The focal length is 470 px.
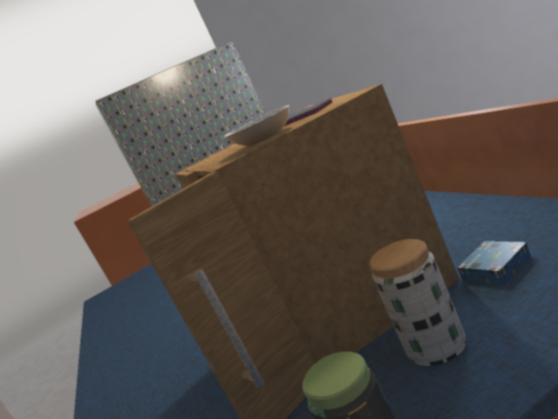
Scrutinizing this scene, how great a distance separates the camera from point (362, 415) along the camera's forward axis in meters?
0.418

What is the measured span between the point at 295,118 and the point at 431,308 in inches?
14.06

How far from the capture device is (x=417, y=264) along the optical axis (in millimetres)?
576

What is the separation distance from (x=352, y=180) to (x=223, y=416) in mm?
406

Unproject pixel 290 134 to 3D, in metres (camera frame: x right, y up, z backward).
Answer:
(0.016, 0.103, -0.654)

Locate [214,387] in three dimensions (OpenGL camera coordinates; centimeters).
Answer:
(-10.9, -30.3, -80.8)

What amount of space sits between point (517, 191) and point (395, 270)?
2.263 ft

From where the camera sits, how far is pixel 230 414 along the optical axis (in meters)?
0.717

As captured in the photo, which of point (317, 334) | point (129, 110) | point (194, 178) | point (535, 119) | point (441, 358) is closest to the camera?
point (441, 358)

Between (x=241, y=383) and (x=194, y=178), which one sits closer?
(x=241, y=383)

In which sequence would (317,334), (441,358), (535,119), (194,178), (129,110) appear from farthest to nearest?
(129,110)
(535,119)
(194,178)
(317,334)
(441,358)

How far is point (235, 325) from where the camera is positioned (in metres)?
0.611

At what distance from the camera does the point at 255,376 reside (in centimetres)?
58.2

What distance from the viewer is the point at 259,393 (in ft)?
2.047

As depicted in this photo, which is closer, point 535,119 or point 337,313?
point 337,313

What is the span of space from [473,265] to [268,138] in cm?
37.9

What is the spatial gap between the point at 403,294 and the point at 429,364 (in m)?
0.107

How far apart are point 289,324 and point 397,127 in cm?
33.2

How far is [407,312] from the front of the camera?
591mm

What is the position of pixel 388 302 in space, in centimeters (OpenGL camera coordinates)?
(14.0, -11.9, -60.5)

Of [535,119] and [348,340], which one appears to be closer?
[348,340]

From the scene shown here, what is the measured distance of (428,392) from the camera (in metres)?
0.578

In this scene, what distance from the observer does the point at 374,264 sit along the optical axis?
0.609m
